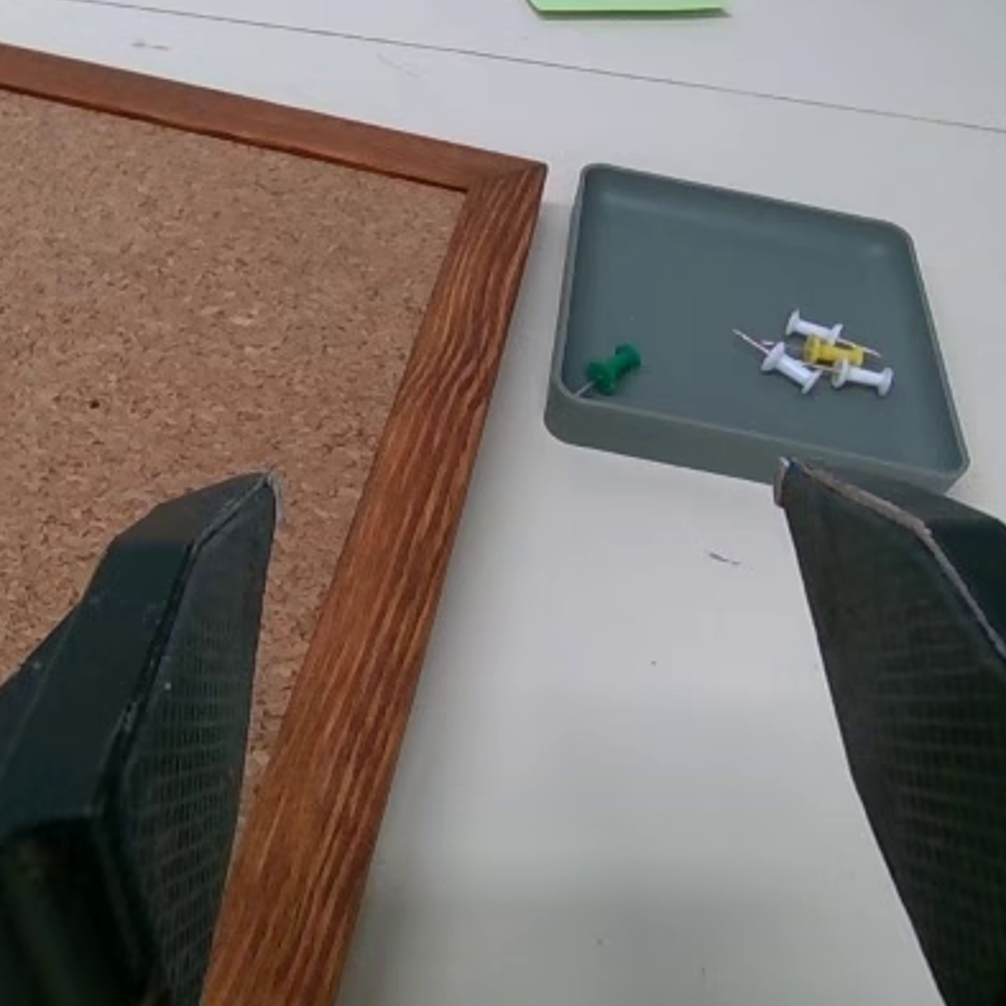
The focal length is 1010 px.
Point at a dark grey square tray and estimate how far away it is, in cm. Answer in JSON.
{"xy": [703, 256], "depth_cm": 26.7}
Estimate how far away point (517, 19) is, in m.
0.356
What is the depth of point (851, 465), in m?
0.220
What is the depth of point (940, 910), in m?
0.073
